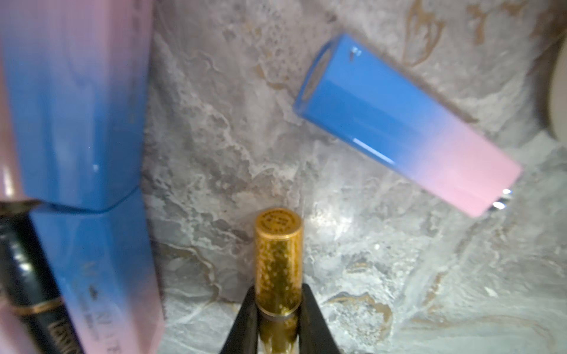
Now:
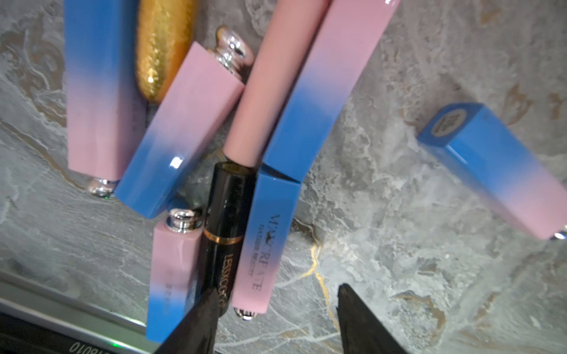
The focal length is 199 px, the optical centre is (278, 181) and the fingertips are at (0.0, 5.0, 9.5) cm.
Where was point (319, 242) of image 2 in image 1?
[211, 264]
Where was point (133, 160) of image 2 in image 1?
out of view
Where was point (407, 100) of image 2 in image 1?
[262, 50]
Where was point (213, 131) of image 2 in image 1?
out of view
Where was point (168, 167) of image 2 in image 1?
out of view
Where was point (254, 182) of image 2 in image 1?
[31, 226]
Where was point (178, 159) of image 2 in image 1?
out of view
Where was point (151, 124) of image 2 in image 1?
out of view
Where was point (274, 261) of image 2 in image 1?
[125, 315]
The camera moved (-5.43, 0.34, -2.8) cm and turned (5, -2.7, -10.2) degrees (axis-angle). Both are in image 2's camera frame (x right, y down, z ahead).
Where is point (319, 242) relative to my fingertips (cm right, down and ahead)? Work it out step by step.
In image 1: (211, 264)
Lens distortion: small
Without the rotation = (211, 264) rotated by (-5, 2.7, 10.2) degrees = (204, 271)
Disparity in x = 204 - 319 = -115 px
Pixels from centre = 204 - 278 = -74 px
Depth = (focal length * move right - pixels from centre * move ahead) / disparity = (199 * (-5.43) - (-74) * (-2.8)) / (-115) = (-1080.57 - 207.2) / (-115) = -1287.77 / (-115) = 11.2 cm
Right of the camera = (x - centre x) * depth / focal length = (319 - 278) * 11.2 / 199 = 2.3 cm
Down from the camera = (y - centre y) * depth / focal length = (242 - 181) * 11.2 / 199 = 3.4 cm
From the fingertips = (right, down, depth) - fingertips = (2.3, 3.4, 11.2) - (0.0, 5.0, 9.5) = (2.3, -1.6, 1.7) cm
Between the fingers? no
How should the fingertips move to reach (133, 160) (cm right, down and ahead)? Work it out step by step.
In image 1: out of view, so can't triangulate
Estimated depth ~ 8.0 cm
Right of the camera = (x - centre x) * depth / focal length = (133 - 278) * 8.0 / 199 = -5.8 cm
Down from the camera = (y - centre y) * depth / focal length = (160 - 181) * 8.0 / 199 = -0.8 cm
From the fingertips = (right, down, depth) - fingertips = (-5.8, -0.8, 8.0) - (0.0, 5.0, 9.5) = (-5.8, -5.8, -1.5) cm
Between the fingers? no
